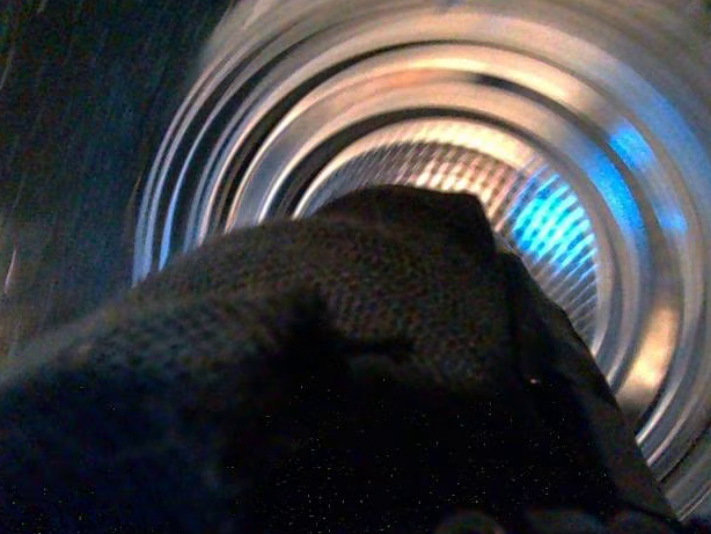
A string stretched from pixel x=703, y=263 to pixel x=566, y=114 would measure 146 mm.
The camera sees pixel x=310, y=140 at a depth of 434 mm.
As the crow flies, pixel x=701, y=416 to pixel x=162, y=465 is 393 mm.
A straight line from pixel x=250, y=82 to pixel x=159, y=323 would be 388 mm long.
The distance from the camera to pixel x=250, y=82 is 414 mm.
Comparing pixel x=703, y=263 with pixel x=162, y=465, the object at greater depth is pixel x=703, y=263.
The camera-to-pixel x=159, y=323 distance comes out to 72 mm.
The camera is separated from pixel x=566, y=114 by 362 mm.
